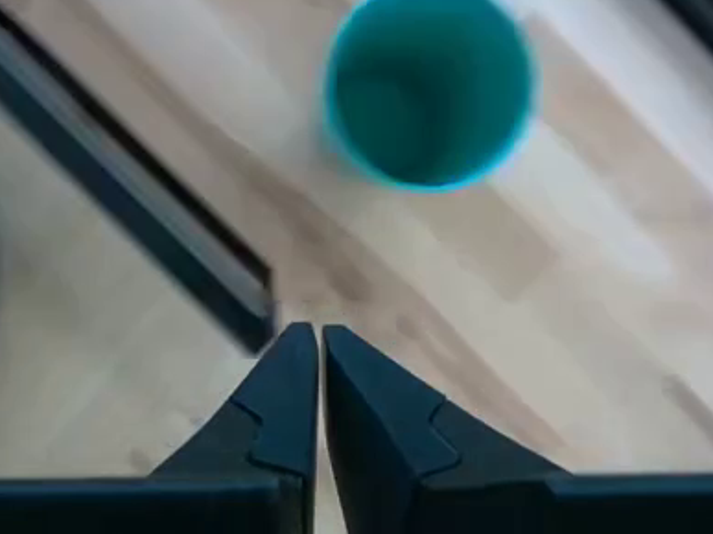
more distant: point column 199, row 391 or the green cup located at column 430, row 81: The green cup located at column 430, row 81
